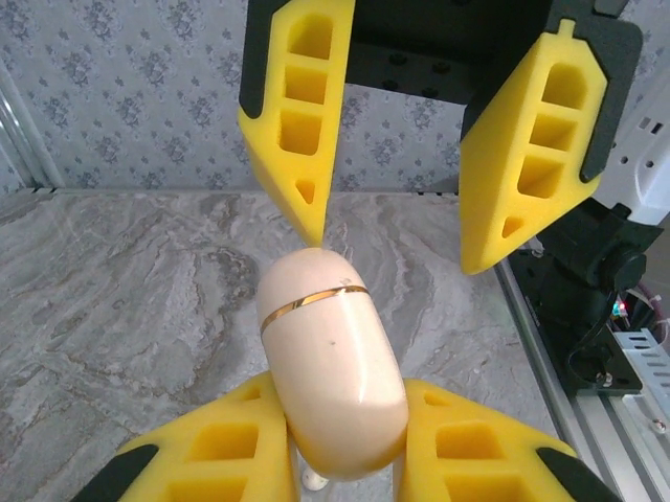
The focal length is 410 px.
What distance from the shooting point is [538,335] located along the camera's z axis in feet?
1.378

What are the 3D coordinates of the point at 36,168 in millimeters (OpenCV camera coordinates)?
(-504, -140, 689)

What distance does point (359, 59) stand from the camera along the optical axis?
13.1 centimetres

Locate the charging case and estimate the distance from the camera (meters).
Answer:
(335,388), 0.065 meters

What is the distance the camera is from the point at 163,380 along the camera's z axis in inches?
15.15

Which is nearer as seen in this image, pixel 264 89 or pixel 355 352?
pixel 355 352

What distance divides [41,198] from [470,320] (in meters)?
0.641

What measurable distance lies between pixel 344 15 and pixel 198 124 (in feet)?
1.990

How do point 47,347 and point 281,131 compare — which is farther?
point 47,347

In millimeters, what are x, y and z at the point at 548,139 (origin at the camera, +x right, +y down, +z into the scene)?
(55, -29, 105)

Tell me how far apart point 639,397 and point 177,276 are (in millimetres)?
492

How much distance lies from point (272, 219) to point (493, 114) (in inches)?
19.08

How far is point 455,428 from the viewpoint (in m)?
0.068

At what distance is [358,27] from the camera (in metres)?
0.122

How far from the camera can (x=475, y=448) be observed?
0.223ft

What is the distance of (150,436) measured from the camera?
0.065 m

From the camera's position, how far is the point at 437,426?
0.067 m

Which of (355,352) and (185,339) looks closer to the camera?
(355,352)
